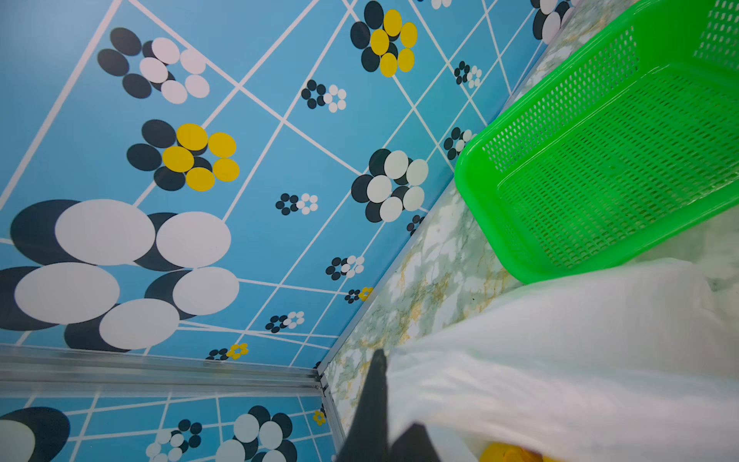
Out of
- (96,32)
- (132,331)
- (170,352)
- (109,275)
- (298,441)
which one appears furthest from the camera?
(298,441)

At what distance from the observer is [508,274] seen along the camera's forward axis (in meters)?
0.416

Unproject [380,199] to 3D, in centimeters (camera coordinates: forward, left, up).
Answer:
(53.0, 1.1, 2.9)

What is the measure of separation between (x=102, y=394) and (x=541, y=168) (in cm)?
74.8

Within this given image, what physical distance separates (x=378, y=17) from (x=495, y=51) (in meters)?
0.261

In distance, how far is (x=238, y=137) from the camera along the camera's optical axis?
14.51 inches

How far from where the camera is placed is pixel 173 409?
16.48 inches

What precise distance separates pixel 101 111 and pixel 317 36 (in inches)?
10.59

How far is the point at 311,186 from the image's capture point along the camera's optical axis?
17.74 inches

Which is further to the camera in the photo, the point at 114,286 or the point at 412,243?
the point at 412,243

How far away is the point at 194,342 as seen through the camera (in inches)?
18.05

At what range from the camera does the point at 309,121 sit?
0.406 meters

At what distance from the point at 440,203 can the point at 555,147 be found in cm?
22.3

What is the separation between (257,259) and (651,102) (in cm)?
65.7

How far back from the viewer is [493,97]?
1.835ft

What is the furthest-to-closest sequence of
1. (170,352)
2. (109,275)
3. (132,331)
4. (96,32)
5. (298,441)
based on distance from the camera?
(298,441)
(170,352)
(132,331)
(109,275)
(96,32)

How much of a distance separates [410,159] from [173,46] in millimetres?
382

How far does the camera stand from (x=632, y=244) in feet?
0.852

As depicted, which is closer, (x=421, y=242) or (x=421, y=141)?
(x=421, y=141)

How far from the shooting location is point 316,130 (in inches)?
16.41

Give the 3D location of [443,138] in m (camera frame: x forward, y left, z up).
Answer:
(0.543, -0.120, 0.150)

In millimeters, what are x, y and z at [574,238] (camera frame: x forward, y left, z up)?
(373, -270, -33)

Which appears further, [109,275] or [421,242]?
[421,242]
